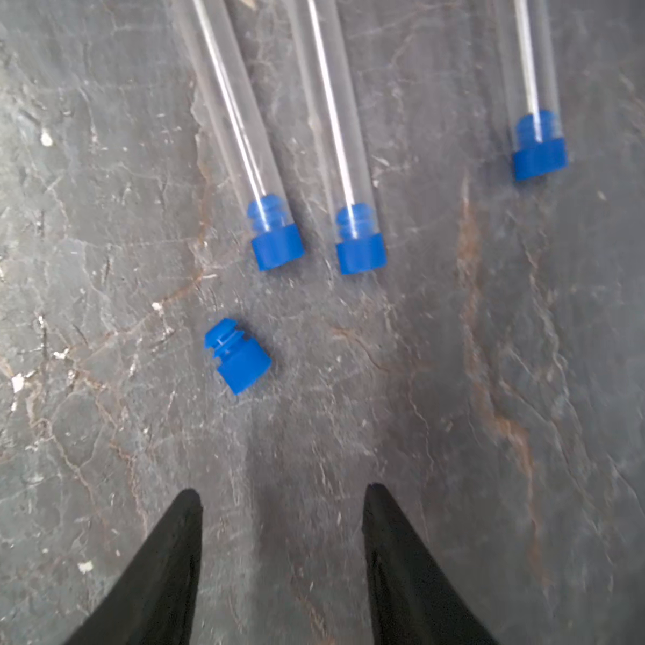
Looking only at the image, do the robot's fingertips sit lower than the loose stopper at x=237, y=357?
Yes.

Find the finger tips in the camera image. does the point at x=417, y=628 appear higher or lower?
Lower.

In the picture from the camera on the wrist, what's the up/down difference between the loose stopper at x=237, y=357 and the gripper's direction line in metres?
0.024m up.

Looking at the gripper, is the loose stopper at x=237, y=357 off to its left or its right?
Left.

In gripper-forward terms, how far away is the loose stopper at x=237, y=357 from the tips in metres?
0.035m.

